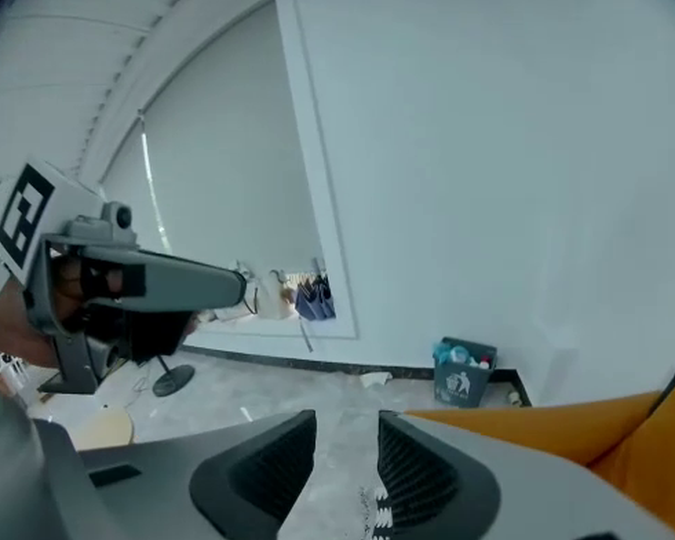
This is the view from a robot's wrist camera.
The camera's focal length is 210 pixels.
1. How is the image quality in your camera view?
The picture is somewhat soft, with a cool bluish tint and wide-angle distortion.
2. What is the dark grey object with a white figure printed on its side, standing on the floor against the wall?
A trash bin
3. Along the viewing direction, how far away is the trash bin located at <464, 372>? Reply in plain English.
The distance between the lens and the trash bin located at <464, 372> is 68.3cm.
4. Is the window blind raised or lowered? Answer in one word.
Lowered
